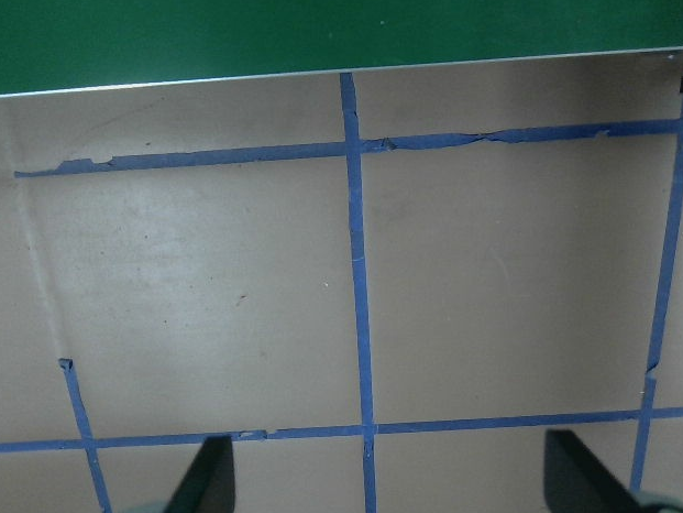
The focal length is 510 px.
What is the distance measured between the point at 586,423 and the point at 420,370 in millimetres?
157

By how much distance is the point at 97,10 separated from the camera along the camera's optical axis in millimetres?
280

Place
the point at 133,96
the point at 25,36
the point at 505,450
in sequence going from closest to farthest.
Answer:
1. the point at 25,36
2. the point at 133,96
3. the point at 505,450

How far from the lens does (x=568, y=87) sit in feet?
1.17

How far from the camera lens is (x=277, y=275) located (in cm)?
40.3

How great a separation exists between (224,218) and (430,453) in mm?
272

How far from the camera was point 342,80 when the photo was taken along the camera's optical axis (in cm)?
35.8

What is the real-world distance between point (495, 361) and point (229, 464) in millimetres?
326

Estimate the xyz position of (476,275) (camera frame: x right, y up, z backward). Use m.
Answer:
(0.107, -0.015, -0.400)

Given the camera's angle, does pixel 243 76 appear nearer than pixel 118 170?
Yes

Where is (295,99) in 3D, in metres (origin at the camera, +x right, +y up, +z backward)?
(-0.033, 0.111, -0.362)

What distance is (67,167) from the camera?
0.38m

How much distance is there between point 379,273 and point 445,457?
185mm

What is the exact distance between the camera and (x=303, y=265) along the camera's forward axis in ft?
1.31

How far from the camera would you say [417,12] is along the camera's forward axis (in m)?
0.28

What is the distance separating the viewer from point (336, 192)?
38.2cm

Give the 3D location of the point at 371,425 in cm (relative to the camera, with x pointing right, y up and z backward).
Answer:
(2.6, -14.8, -44.4)

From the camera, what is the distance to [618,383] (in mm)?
427

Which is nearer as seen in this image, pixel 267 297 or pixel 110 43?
pixel 110 43

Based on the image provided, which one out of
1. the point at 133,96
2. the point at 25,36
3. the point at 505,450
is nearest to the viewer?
the point at 25,36

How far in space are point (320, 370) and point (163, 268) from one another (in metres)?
0.15

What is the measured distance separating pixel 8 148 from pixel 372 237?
277 millimetres
